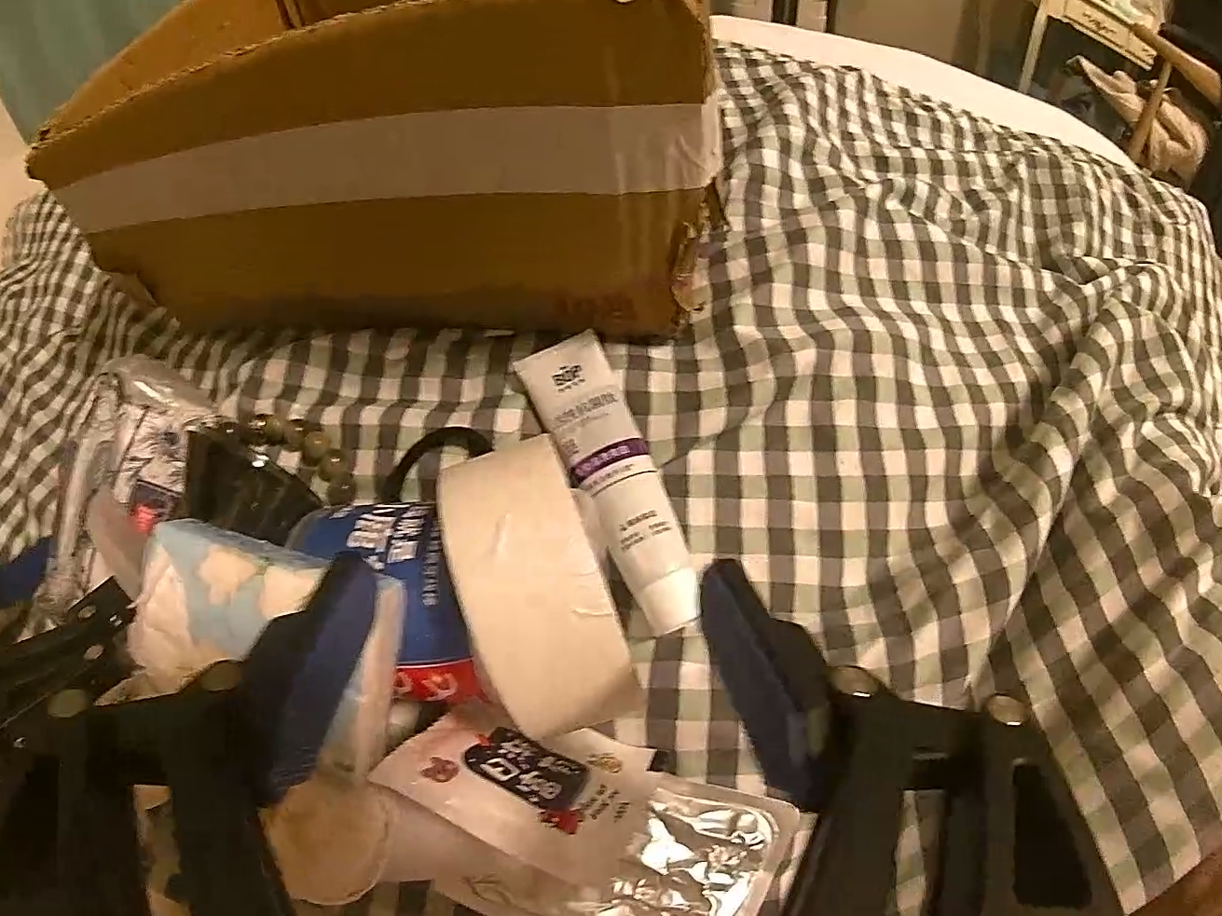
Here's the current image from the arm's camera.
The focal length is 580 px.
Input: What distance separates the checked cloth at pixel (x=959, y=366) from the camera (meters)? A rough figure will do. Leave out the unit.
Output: 0.19
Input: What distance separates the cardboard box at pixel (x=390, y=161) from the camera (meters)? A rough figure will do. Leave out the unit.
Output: 0.16
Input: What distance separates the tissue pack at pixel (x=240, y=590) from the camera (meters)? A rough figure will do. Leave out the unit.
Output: 0.12
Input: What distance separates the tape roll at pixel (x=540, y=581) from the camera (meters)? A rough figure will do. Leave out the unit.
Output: 0.11
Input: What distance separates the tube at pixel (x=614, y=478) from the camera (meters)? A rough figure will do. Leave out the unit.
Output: 0.19
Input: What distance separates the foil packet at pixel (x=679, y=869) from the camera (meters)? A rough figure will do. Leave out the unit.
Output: 0.12
